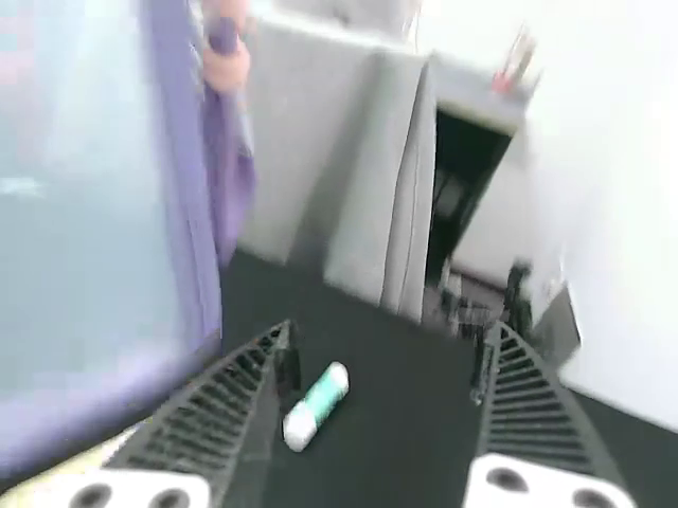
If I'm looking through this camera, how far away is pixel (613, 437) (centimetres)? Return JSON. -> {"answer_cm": 47.6}
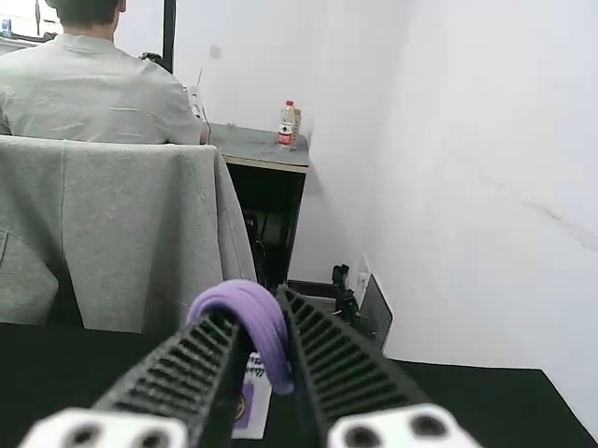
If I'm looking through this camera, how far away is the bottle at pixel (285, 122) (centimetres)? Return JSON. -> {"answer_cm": 185.3}
